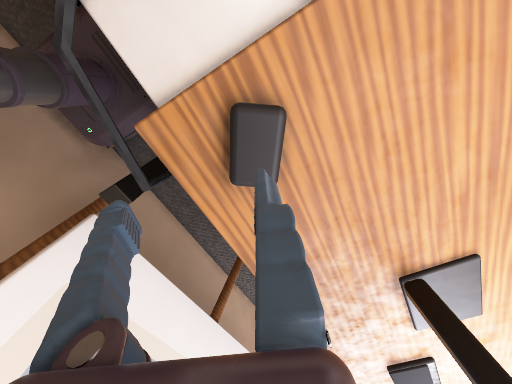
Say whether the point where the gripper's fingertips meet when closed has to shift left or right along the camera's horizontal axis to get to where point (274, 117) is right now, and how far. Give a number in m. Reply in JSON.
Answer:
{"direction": "right", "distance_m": 0.026}

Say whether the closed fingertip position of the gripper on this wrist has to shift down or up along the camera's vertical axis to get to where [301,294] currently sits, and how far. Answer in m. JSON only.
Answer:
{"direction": "down", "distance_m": 0.041}

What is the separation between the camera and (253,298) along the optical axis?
5.706 feet

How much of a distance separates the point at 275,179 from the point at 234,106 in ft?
0.442

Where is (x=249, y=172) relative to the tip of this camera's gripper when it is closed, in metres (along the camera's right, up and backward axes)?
(-0.012, 0.027, -0.135)

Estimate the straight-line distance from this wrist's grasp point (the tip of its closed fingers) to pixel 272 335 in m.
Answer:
0.146

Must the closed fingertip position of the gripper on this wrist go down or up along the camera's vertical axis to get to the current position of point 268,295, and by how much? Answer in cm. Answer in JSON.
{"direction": "down", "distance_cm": 4.2}

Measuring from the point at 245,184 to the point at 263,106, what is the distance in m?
0.130

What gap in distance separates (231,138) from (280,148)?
8.1 centimetres

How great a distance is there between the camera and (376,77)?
292mm

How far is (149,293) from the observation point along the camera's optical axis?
617 millimetres

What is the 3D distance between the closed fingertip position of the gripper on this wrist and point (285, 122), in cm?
15.3

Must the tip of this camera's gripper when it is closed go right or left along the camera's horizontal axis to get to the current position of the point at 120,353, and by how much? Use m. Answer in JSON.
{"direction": "left", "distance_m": 0.048}

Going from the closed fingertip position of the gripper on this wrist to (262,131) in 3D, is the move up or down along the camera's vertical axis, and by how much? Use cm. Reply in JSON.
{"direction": "up", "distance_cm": 8.8}

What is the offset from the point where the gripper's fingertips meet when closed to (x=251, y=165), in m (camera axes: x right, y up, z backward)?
(-0.009, 0.039, -0.130)

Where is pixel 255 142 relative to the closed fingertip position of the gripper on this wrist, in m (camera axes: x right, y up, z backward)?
(-0.002, 0.073, -0.112)

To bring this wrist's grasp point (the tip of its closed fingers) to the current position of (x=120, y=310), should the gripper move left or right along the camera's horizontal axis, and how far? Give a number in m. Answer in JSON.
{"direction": "left", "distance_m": 0.072}

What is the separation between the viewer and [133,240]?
15.2 centimetres

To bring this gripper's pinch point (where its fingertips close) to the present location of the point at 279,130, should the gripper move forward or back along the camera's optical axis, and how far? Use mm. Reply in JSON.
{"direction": "forward", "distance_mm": 105}

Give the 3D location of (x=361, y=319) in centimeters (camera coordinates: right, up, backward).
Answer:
(31.7, -38.3, -57.8)
